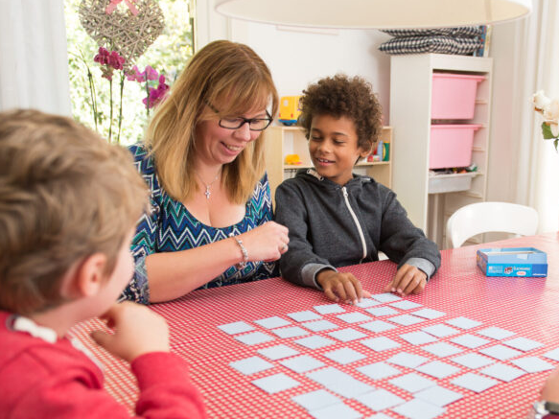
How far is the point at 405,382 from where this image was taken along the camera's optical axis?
3.56ft

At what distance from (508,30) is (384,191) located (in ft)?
8.24

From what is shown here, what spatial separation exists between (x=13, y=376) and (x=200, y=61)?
135 centimetres

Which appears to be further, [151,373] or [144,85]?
[144,85]

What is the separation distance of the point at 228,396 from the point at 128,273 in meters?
0.31

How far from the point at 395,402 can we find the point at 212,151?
1103 millimetres

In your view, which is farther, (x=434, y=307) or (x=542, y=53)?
(x=542, y=53)

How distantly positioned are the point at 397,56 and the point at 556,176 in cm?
129

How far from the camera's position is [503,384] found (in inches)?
42.5

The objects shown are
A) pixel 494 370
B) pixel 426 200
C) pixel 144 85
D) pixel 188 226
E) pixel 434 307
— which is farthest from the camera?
pixel 426 200

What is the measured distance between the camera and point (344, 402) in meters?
1.02

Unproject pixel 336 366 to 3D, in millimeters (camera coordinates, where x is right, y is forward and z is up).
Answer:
(105, 1169, -291)

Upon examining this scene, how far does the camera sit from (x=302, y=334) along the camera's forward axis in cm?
135

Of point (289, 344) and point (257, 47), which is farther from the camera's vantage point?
point (257, 47)

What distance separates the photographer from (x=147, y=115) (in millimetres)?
3710

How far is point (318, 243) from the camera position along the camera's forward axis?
7.19 feet

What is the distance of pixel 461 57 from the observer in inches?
161

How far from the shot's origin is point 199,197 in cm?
195

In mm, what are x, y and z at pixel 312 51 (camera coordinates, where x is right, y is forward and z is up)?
(212, 4088, 986)

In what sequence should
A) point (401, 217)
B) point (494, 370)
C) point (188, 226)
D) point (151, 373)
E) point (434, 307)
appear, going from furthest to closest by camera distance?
point (401, 217) > point (188, 226) > point (434, 307) > point (494, 370) > point (151, 373)

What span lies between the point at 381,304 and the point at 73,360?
0.97 meters

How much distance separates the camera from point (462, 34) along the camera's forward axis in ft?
13.3

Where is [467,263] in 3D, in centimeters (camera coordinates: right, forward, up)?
(61, 201, -17)
